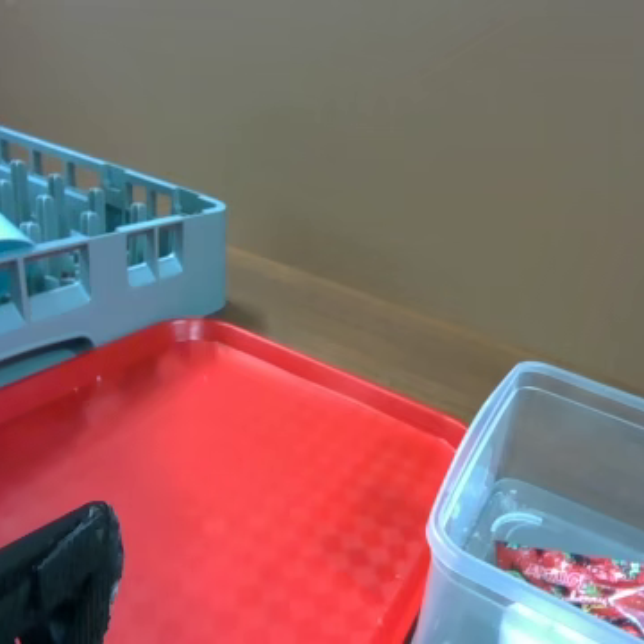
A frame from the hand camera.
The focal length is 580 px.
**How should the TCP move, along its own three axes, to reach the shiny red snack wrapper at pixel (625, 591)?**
right: 12.5 cm / down: 20.1 cm / forward: 15.9 cm

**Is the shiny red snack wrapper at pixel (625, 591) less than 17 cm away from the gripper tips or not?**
no

